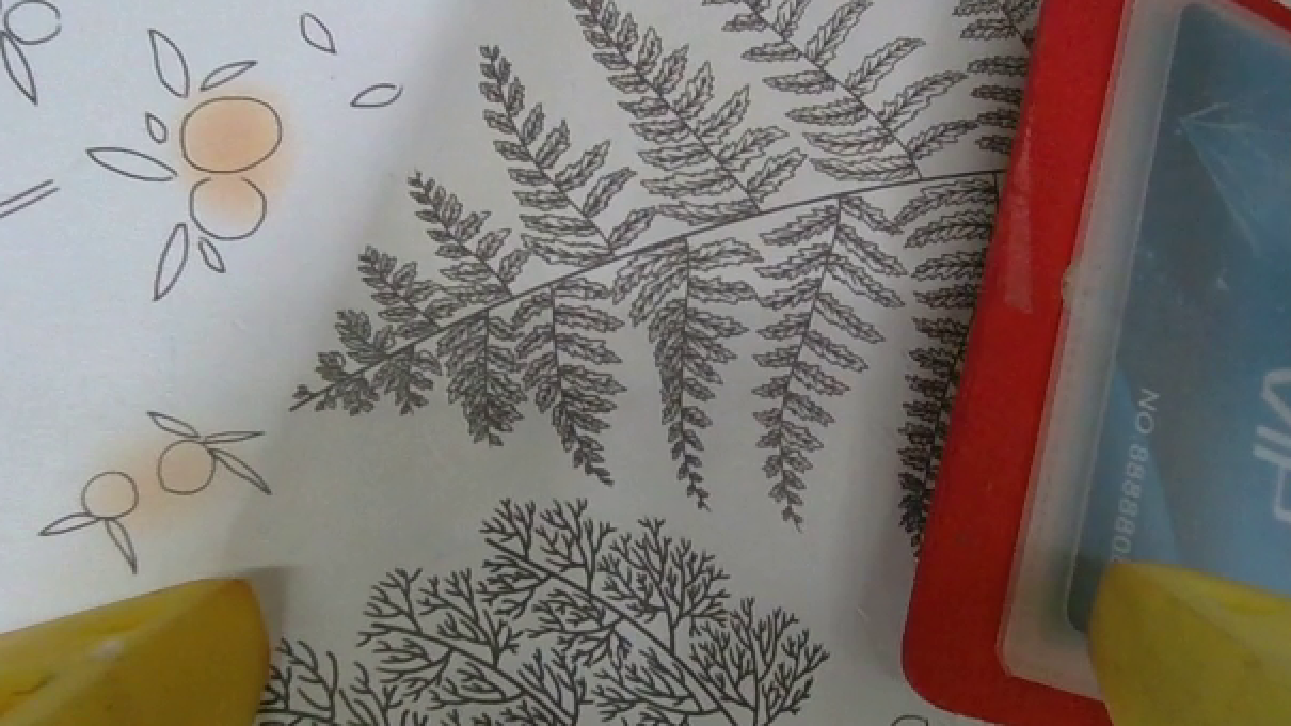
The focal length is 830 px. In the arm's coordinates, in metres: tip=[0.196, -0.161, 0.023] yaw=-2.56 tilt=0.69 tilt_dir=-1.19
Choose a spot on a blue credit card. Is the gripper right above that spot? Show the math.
Blue credit card: at (1215, 455)
Going straight down, the gripper lands at: (660, 600)
Gap right in the picture ≈ 0.068 m
Gap up in the picture ≈ 0.016 m
Picture right, in the arm's axes = (cos(yaw), sin(yaw)) = (cos(-2.56), sin(-2.56)) = (-0.836, -0.549)
Picture up, in the arm's axes = (-sin(yaw), cos(yaw)) = (0.549, -0.836)
Move = gap right * picture right + gap up * picture up = 0.068 * (-0.836, -0.549) + 0.016 * (0.549, -0.836) = (-0.048, -0.051) m
New position = tip + move = (0.196, -0.161) + (-0.048, -0.051) = (0.148, -0.212) m
Length of the move = sqrt((-0.048)^2 + (-0.051)^2) = 0.070 m
Lined up (within 0.02 m)? 0.070 >= 0.02, so no
